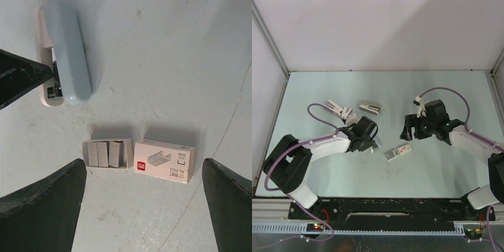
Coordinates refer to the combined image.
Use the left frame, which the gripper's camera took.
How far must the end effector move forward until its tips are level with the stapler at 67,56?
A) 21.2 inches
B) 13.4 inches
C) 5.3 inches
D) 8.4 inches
C
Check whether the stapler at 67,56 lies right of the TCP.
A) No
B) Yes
A
